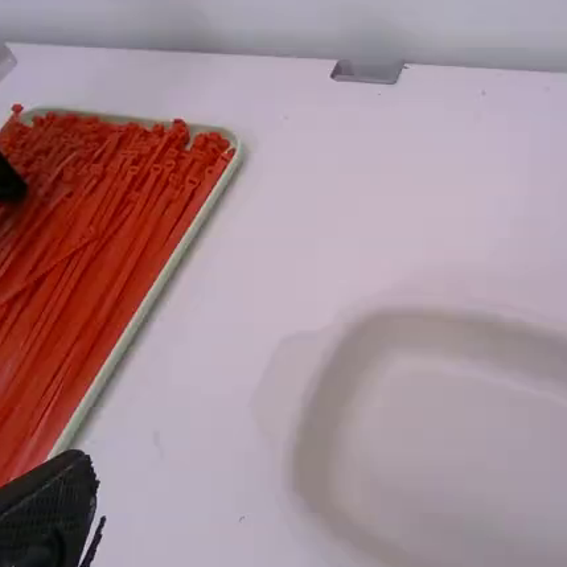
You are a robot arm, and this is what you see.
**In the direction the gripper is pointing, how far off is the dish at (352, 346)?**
around 0.176 m

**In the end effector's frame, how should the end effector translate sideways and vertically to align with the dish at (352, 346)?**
right 0.005 m / down 0.084 m

